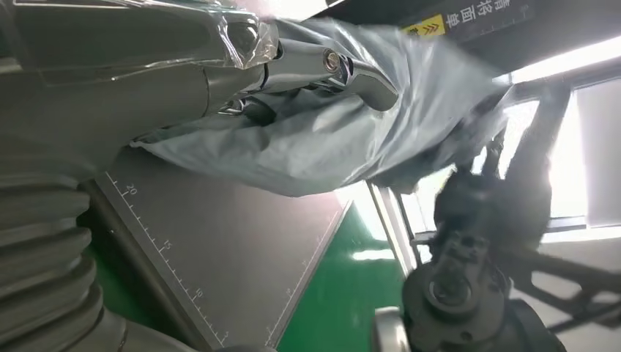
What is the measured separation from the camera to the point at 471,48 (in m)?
0.358
